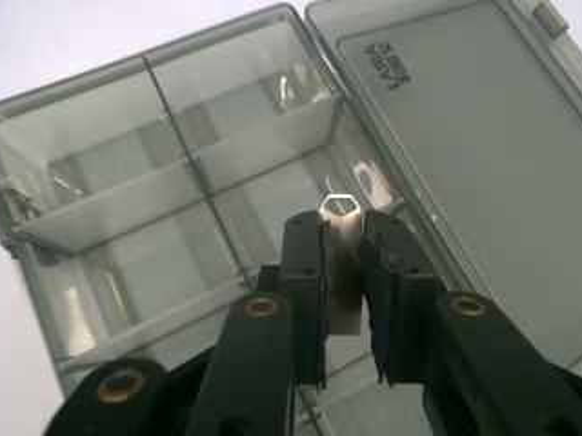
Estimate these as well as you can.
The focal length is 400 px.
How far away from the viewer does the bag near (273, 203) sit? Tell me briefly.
No bag in view, so I can't say.
Range to the point at (319, 242)? Tell me briefly.
8.9 centimeters or so.
Give a pixel on the lid, and its distance along the optical axis in cm.
(504, 164), 19.3 centimeters
